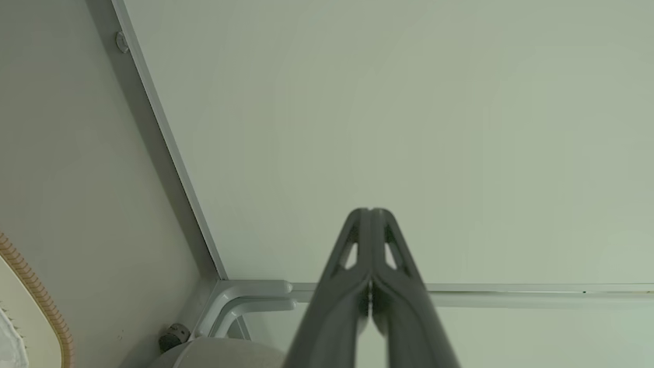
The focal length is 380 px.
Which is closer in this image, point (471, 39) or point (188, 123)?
point (471, 39)

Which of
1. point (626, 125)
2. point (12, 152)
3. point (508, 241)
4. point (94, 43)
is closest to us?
point (12, 152)

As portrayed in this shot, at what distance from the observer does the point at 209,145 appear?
2.442 ft

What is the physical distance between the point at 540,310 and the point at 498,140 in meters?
0.467

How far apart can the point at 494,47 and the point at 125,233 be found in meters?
0.710

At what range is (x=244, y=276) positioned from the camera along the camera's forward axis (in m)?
0.941

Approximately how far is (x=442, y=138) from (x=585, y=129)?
0.233 meters

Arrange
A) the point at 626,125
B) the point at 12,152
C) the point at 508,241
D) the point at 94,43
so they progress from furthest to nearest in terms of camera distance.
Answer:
the point at 508,241 > the point at 94,43 > the point at 626,125 > the point at 12,152

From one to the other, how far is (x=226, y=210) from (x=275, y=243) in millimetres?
130

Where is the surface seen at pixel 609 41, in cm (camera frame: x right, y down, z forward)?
(40.9, -20.8, 51.8)

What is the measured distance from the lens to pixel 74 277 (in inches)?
24.16

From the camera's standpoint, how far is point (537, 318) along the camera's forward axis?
0.851 meters

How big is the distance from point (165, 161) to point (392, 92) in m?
0.524

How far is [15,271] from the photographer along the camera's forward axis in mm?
375

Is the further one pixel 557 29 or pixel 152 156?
pixel 152 156

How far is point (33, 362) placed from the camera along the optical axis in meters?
0.417

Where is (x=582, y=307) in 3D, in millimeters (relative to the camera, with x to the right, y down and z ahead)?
(584, 283, 807)

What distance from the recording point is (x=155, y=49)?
2.154 ft

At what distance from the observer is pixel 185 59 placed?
0.657 metres

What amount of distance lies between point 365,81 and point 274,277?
20.99 inches

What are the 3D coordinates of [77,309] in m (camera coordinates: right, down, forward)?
(-0.394, 0.199, 0.617)

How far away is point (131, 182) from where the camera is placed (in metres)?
0.755
